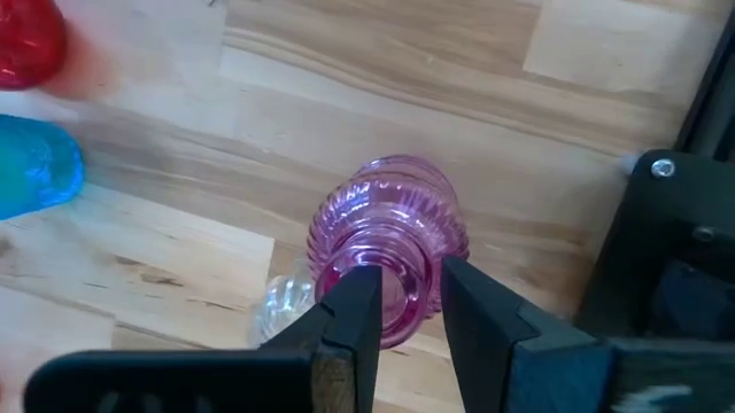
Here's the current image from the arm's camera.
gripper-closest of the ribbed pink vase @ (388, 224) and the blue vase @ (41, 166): The ribbed pink vase.
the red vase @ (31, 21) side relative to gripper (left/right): Left.
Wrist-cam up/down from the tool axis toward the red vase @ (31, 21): Up.
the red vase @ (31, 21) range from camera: 0.207m.
